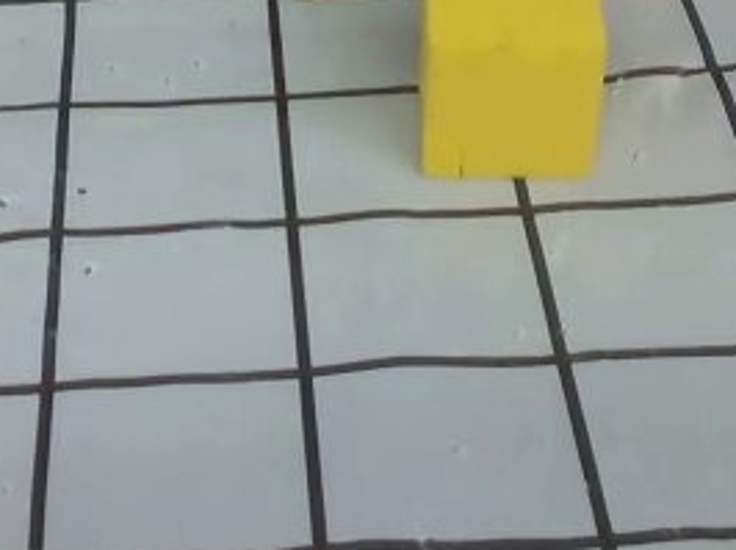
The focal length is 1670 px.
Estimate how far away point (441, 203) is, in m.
0.352
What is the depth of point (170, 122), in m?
0.375
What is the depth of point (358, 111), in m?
0.375
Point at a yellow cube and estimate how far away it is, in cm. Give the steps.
Position in the image: (510, 15)
Edge pixels: (424, 60), (604, 60)
Apparent span = 604 - 424 = 180 px
Actual span ~ 3.6 cm
Depth = focal length * actual span / apparent span = 1670 * 3.6 / 180 = 33.4 cm
